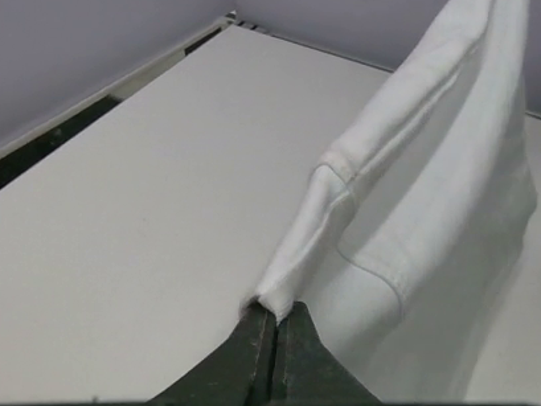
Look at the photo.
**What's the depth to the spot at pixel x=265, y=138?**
721 millimeters.

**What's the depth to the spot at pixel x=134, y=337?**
506 millimeters.

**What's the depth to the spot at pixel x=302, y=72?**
842 millimeters.

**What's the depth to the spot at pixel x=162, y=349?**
495 millimeters.

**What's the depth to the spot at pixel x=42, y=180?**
670 millimeters.

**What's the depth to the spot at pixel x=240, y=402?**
75 millimeters.

